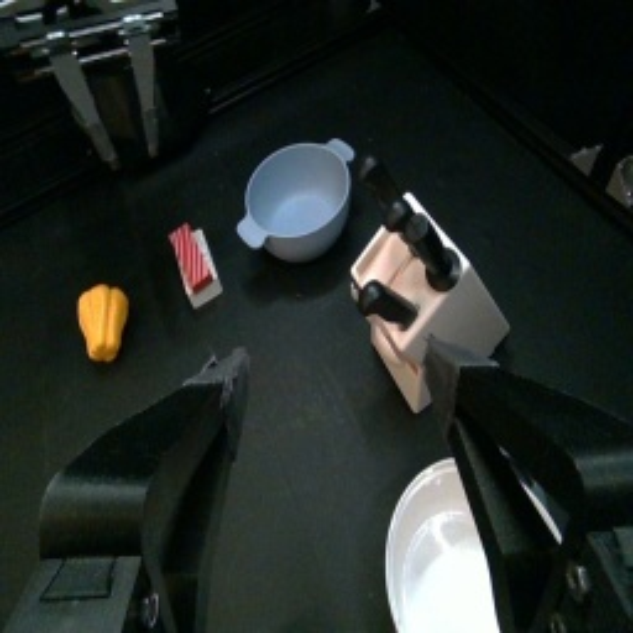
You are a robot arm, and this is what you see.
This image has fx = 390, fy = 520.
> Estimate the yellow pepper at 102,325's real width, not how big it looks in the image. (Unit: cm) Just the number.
4.7
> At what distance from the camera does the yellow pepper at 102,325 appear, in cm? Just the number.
40.1
